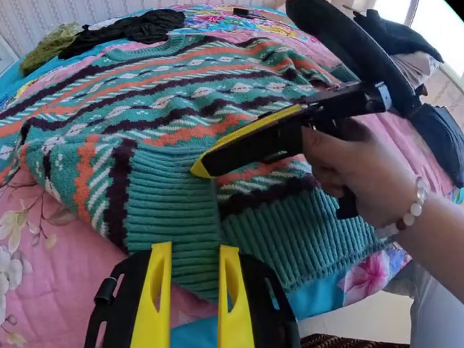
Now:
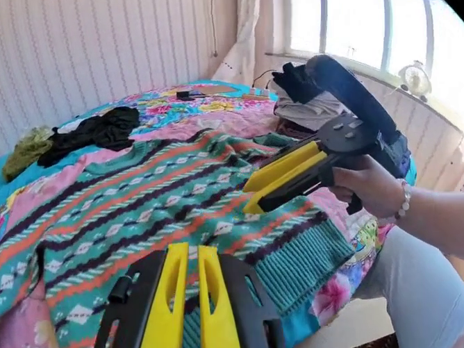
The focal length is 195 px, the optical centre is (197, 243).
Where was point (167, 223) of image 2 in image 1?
[188, 113]
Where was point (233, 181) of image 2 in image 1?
[286, 93]
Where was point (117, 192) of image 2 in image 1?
[136, 76]
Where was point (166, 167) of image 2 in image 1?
[204, 61]
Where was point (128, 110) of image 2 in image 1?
[172, 12]
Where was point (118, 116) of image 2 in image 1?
[159, 15]
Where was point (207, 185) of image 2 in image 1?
[252, 87]
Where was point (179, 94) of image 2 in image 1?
[236, 11]
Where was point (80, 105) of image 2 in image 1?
[120, 7]
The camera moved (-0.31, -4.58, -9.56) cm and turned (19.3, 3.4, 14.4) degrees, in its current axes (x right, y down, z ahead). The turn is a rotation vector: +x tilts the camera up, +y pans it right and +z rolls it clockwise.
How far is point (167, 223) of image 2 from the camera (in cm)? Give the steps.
Match in image 1: (188, 113)
Lens distortion: too large to triangulate
Depth ≈ 38.5 cm
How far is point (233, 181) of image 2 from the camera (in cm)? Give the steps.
Match in image 1: (286, 93)
Lens distortion: too large to triangulate
Depth ≈ 44.8 cm
